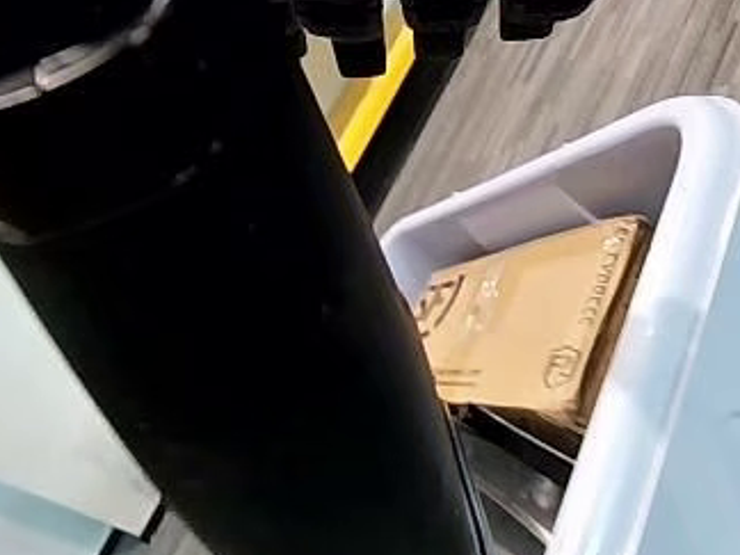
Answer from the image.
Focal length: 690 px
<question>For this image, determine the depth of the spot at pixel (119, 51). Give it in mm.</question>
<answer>48 millimetres</answer>
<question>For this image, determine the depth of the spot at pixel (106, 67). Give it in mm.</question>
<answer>47 millimetres</answer>
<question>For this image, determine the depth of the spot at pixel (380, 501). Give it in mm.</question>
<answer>76 millimetres</answer>
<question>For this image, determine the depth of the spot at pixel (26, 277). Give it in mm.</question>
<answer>54 millimetres</answer>
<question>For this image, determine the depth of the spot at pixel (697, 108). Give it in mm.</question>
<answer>304 millimetres</answer>
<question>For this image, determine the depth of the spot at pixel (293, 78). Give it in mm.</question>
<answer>59 millimetres</answer>
